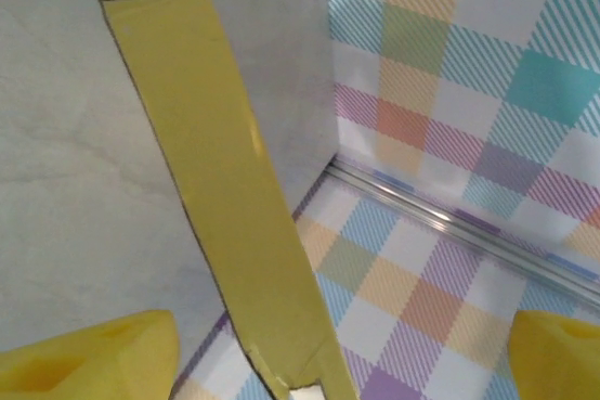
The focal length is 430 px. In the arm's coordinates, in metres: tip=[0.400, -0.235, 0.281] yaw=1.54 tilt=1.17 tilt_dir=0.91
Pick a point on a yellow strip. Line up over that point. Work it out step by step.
Yellow strip: at (217, 160)
Going straight down, the gripper lands at: (268, 293)
Offset right in the image: about 0.013 m (measured parallel to the ground, though from here the point appears left of the landing spot)
Offset up in the image: about 0.025 m
Image right, in the arm's axes = (cos(yaw), sin(yaw)) = (cos(1.54), sin(1.54)) = (0.031, 1.000)
Image up, in the arm's axes = (-sin(yaw), cos(yaw)) = (-1.000, 0.031)
Move = offset right * image right + offset up * image up = 0.013 * (0.031, 1.000) + 0.025 * (-1.000, 0.031) = (-0.025, 0.014) m
New position = tip + move = (0.400, -0.235) + (-0.025, 0.014) = (0.375, -0.221) m
Length of the move = sqrt((-0.025)^2 + 0.014^2) = 0.029 m
Lined up before the move (within 0.02 m)? 0.029 >= 0.02, so no
